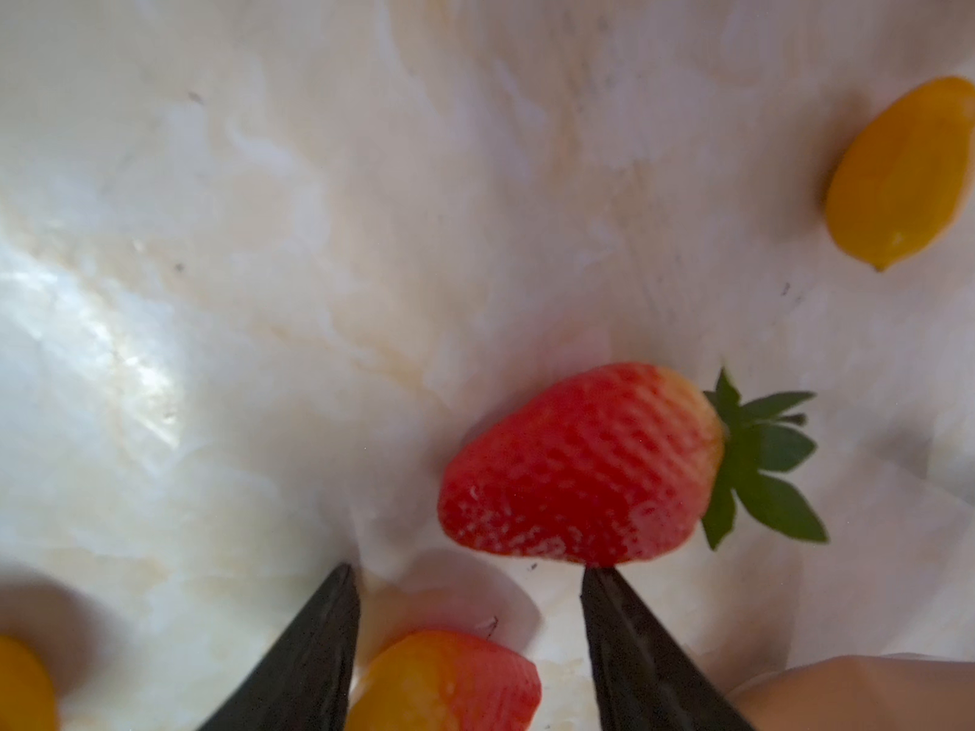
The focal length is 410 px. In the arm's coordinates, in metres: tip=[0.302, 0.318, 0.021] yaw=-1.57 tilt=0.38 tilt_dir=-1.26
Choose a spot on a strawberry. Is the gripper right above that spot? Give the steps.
Strawberry: pixel (443, 681)
Where the gripper would land: (462, 557)
Error right in the image ≈ -0.009 m
Error up in the image ≈ -0.018 m
Image right, in the arm's axes = (cos(yaw), sin(yaw)) = (cos(-1.57), sin(-1.57)) = (0.001, -1.000)
Image up, in the arm's axes = (-sin(yaw), cos(yaw)) = (1.000, 0.001)
Move = error right × image right + error up × image up = -0.009 × (0.001, -1.000) + (-0.018) × (1.000, 0.001) = (-0.018, 0.009) m
Target = tip + move = (0.302, 0.318) + (-0.018, 0.009) = (0.284, 0.327) m
Length of the move = √((-0.018)² + 0.009²) = 0.02012 m
Lined up (within 0.02 m)? 0.02012 ≥ 0.02, so no
